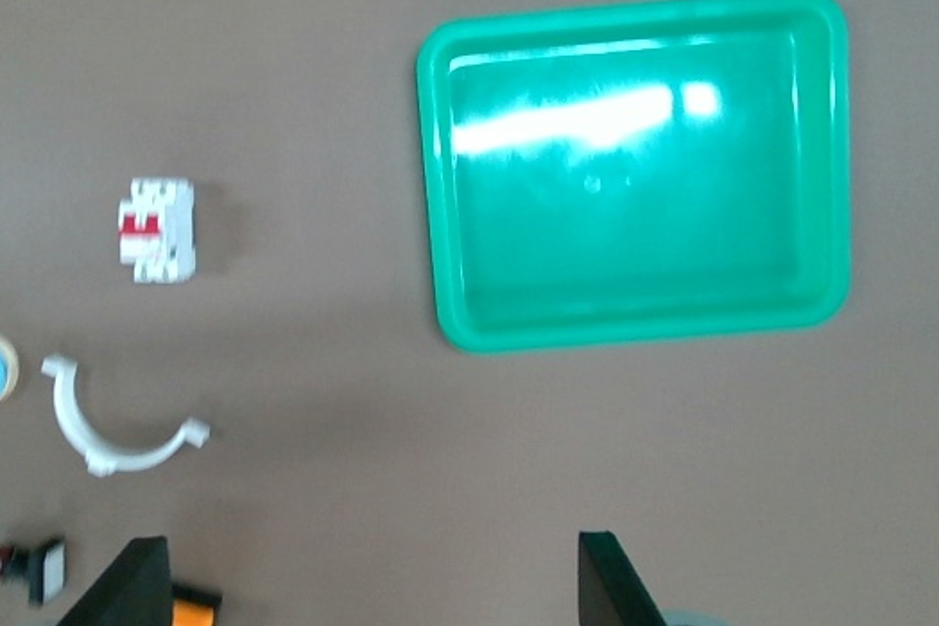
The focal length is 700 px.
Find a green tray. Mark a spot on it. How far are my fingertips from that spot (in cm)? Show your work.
Where the fingertips would meet: pixel (374, 546), depth ~ 16.4 cm
Green tray: pixel (637, 164), depth ~ 57.4 cm
Ahead = object depth - fingertip depth = 57.4 - 16.4 = 41.0 cm
Right of the fingertips ~ 19.1 cm
Down from the fingertips ~ -16.7 cm
Distance = sqrt(ahead**2 + right**2 + down**2) = sqrt(41.0**2 + 19.1**2 + (-16.7)**2) = 48.2 cm
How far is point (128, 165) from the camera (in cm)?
59.0
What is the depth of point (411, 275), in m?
0.594
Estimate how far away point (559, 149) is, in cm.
57.5
